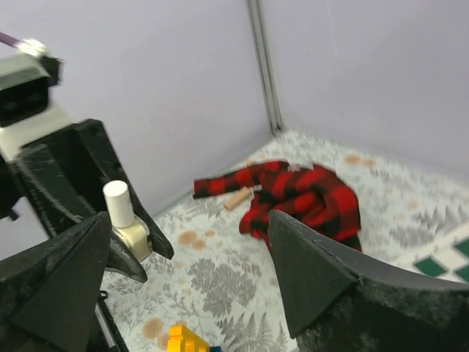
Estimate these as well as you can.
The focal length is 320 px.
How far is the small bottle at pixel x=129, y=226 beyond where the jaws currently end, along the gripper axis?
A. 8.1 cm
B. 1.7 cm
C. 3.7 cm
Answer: C.
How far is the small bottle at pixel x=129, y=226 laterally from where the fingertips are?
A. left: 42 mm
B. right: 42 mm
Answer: A.
